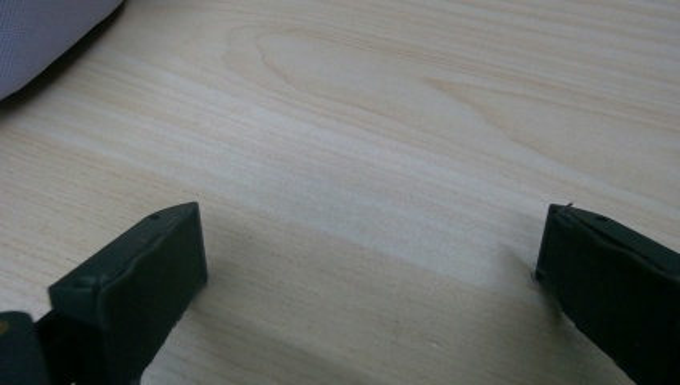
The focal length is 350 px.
[request] Estimate the camera's range to point column 552, row 109. Answer in centimetres.
[reply] 12.7cm.
[request] How far does point column 117, row 143 lie from the point of view of this shot? Answer in centimetres.
[reply] 11.9cm.
[request] Point column 117, row 143 is how far from point column 403, row 318? Answer in centimetres.
[reply] 10.9cm.
[request] I need to know: is point column 291, row 69 over 7.2cm from the camera? Reply YES or NO.
[reply] YES.
[request] i need the depth for point column 629, row 66
Answer in centimetres.
[reply] 13.6cm.
[request] Say which is more distant from the camera: point column 401, row 180 or point column 361, row 360.
[reply] Point column 401, row 180.
[request] Give me the direct distance from point column 361, row 360 to point column 552, row 109. Answer in centimetres.
[reply] 11.0cm.
